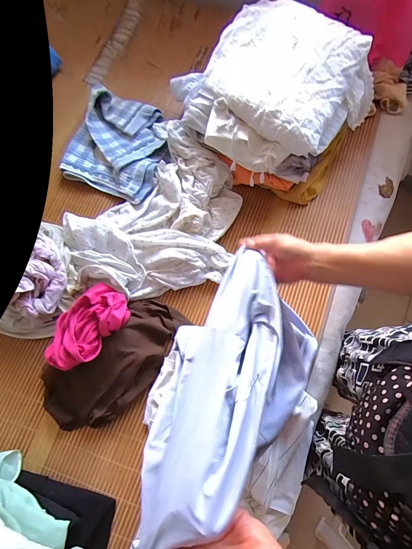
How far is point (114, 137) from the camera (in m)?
0.700
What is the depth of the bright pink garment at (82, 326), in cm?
56.3
